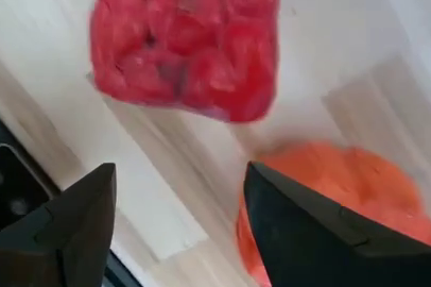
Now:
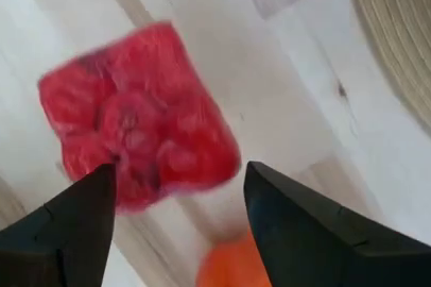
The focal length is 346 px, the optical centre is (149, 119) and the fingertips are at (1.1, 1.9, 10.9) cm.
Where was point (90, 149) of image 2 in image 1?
[130, 18]
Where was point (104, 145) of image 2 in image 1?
[147, 20]
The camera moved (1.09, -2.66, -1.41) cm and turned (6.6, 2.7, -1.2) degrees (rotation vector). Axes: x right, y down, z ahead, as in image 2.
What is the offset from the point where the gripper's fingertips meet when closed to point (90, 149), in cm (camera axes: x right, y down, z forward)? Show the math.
In image 1: (130, 18)
Lens distortion: small
With the camera's turn undone = (130, 18) rotated by (-6.6, -2.7, 1.2) degrees = (116, 59)
Disparity in y = 59 - 149 = -90 px
Pixels from centre = 59 - 119 = -60 px
Depth = (focal length * move down - pixels from centre * move ahead) / disparity = (346 * (-2.66) - (-60) * (-1.41)) / (-90) = (-920.36 - 84.6) / (-90) = -1004.96 / (-90) = 11.2 cm
Right of the camera = (x - centre x) * depth / focal length = (90 - 149) * 11.2 / 346 = -1.9 cm
Down from the camera = (y - centre y) * depth / focal length = (149 - 119) * 11.2 / 346 = 1.0 cm
From the fingertips = (right, down, depth) - fingertips = (-1.9, 1.0, 11.2) - (1.1, 1.9, 10.9) = (-3.0, -0.9, 0.3) cm
Would closing now pinch that exact spot? maybe
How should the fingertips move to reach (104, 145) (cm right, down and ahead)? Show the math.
In image 1: (147, 20)
Lens distortion: small
With the camera's turn undone = (147, 20) rotated by (-6.6, -2.7, 1.2) degrees = (133, 62)
Disparity in y = 62 - 145 = -83 px
Pixels from centre = 62 - 119 = -57 px
Depth = (focal length * move down - pixels from centre * move ahead) / disparity = (346 * (-2.66) - (-57) * (-1.41)) / (-83) = (-920.36 - 80.37) / (-83) = -1000.73 / (-83) = 12.1 cm
Right of the camera = (x - centre x) * depth / focal length = (104 - 149) * 12.1 / 346 = -1.6 cm
Down from the camera = (y - centre y) * depth / focal length = (145 - 119) * 12.1 / 346 = 0.9 cm
From the fingertips = (right, down, depth) - fingertips = (-1.6, 0.9, 12.1) - (1.1, 1.9, 10.9) = (-2.7, -1.0, 1.2) cm
Would closing now pinch that exact spot? maybe
